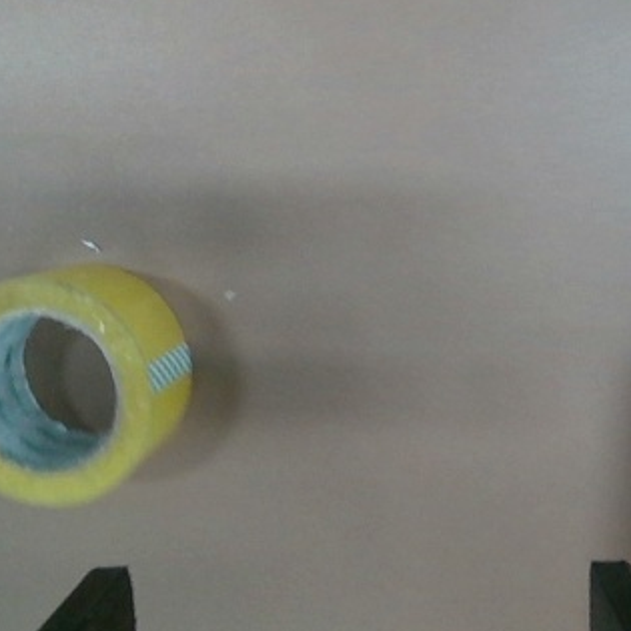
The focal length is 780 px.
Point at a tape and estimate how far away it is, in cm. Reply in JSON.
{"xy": [33, 457], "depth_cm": 35.6}
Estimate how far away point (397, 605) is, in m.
0.393
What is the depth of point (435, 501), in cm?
38.3
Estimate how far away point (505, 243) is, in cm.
35.8
